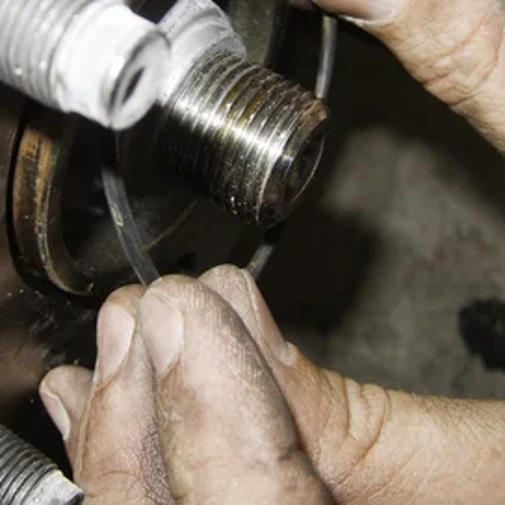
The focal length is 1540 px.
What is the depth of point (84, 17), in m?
0.195
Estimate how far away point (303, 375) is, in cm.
26.0
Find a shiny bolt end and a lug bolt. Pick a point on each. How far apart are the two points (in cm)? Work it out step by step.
Shiny bolt end: pixel (244, 138), depth ≈ 24.6 cm
Lug bolt: pixel (26, 23), depth ≈ 19.6 cm
Gap across the image ≈ 3.2 cm
Depth gap = 24.6 - 19.6 = 5.0 cm
Distance = √(gap across the image² + depth gap²) = √(3.2² + 5.0²) = 5.9 cm
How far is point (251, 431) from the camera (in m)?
0.237
